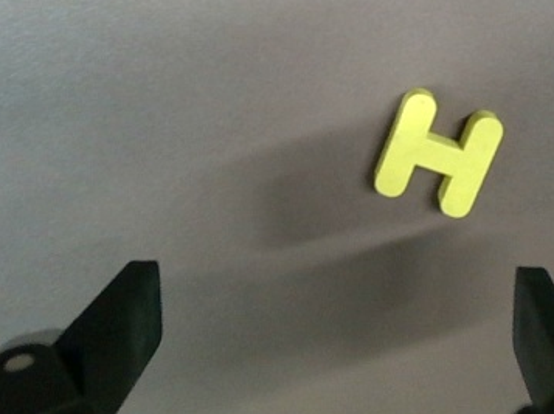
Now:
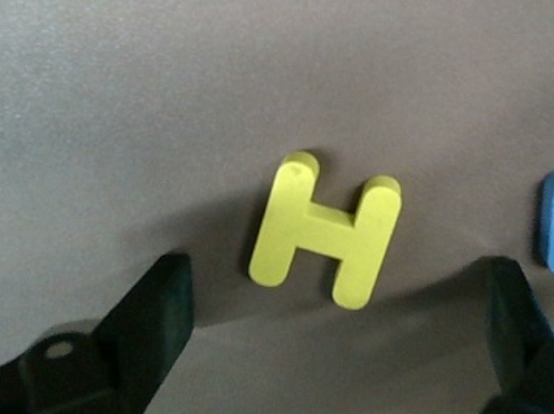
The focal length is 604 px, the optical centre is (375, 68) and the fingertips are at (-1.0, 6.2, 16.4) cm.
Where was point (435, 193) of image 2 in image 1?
[526, 125]
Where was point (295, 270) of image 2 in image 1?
[413, 184]
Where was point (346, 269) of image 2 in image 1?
[455, 184]
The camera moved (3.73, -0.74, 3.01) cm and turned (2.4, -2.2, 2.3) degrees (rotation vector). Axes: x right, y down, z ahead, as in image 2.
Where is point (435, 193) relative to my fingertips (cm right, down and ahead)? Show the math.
Match in image 1: (526, 125)
Lens distortion: small
Without the rotation = (526, 125) rotated by (-2.4, 2.2, -2.3) degrees = (554, 145)
Disparity in x = 554 - 435 = 119 px
Pixels from centre = 554 - 375 = 179 px
Depth = (focal length * move right - pixels from centre * move ahead) / disparity = (604 * 3.73 - 179 * 3.01) / 119 = (2252.92 - 538.79) / 119 = 1714.13 / 119 = 14.4 cm
Right of the camera = (x - centre x) * depth / focal length = (435 - 375) * 14.4 / 604 = 1.4 cm
Down from the camera = (y - centre y) * depth / focal length = (193 - 68) * 14.4 / 604 = 3.0 cm
Offset = (right, down, depth) - fingertips = (1.4, 3.0, 14.4) - (-1.0, 6.2, 16.4) = (2.4, -3.2, -2.0) cm
Between the fingers? no
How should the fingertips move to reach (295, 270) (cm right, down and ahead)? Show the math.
Match in image 1: (413, 184)
Lens distortion: small
Without the rotation = (413, 184) rotated by (-2.4, 2.2, -2.3) degrees = (442, 209)
Disparity in x = 442 - 295 = 147 px
Pixels from centre = 442 - 375 = 67 px
Depth = (focal length * move right - pixels from centre * move ahead) / disparity = (604 * 3.73 - 67 * 3.01) / 147 = (2252.92 - 201.67) / 147 = 2051.25 / 147 = 14.0 cm
Right of the camera = (x - centre x) * depth / focal length = (295 - 375) * 14.0 / 604 = -1.9 cm
Down from the camera = (y - centre y) * depth / focal length = (270 - 68) * 14.0 / 604 = 4.7 cm
Offset = (right, down, depth) - fingertips = (-1.9, 4.7, 14.0) - (-1.0, 6.2, 16.4) = (-0.9, -1.5, -2.4) cm
Between the fingers? maybe
